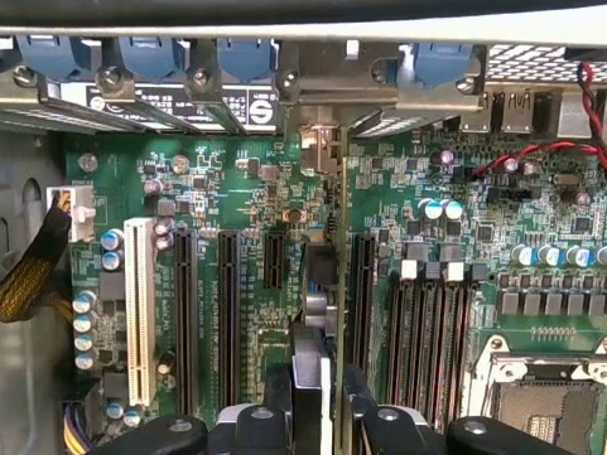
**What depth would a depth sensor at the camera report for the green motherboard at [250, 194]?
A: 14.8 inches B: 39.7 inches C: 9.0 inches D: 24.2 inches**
C

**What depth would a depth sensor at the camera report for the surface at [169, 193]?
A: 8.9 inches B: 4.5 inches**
A

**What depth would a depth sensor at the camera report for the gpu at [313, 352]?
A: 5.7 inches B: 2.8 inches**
A

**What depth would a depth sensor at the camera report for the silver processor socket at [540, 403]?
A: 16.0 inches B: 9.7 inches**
B

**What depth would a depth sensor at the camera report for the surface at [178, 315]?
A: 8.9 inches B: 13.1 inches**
A

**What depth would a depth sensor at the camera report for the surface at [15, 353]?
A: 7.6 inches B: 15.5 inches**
A

